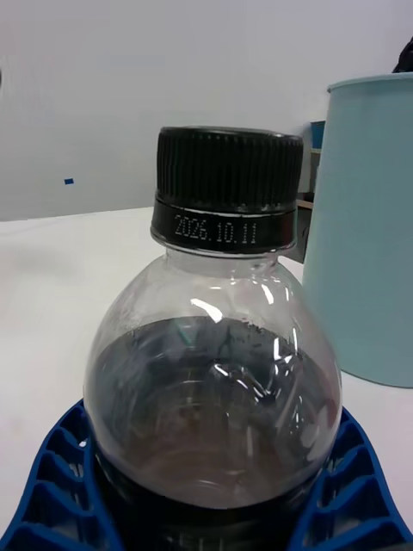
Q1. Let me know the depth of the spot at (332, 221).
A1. 10.5 inches

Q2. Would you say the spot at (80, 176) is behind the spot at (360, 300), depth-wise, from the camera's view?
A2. yep

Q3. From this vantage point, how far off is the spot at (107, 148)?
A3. 49.0 inches

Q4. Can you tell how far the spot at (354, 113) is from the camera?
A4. 9.1 inches

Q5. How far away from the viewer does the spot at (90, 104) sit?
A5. 45.6 inches

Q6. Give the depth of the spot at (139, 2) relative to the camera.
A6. 44.6 inches

